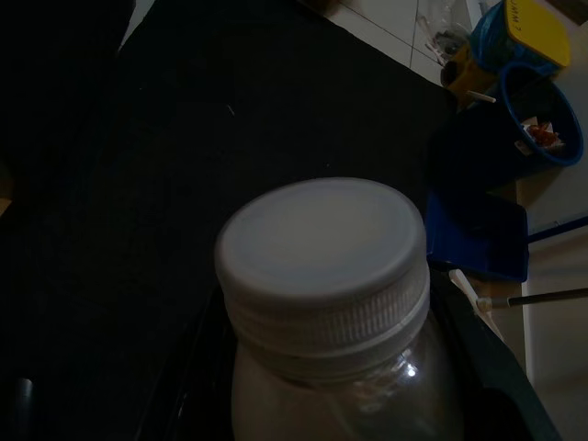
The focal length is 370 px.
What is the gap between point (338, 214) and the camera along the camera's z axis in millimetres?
68

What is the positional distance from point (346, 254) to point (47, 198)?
0.543 meters

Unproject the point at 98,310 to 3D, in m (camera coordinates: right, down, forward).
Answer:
(-0.254, 0.122, 0.465)

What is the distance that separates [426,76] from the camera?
89.4cm

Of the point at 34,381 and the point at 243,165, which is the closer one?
the point at 34,381

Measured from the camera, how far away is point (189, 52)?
64.9cm

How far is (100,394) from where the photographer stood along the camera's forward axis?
438 mm

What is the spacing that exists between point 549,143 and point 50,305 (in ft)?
2.859

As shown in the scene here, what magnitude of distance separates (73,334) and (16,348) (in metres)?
0.058

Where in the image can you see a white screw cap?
[327,265]

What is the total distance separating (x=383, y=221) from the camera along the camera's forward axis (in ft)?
0.219

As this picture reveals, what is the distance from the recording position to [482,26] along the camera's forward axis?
82.3 cm

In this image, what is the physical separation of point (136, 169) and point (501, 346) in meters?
0.557

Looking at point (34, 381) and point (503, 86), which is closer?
point (34, 381)

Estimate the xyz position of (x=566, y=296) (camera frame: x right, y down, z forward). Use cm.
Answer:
(41.6, 12.6, 56.2)

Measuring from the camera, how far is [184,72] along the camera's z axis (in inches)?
24.80

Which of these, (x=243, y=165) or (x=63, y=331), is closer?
(x=63, y=331)

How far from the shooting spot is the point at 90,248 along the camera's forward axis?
1.587ft
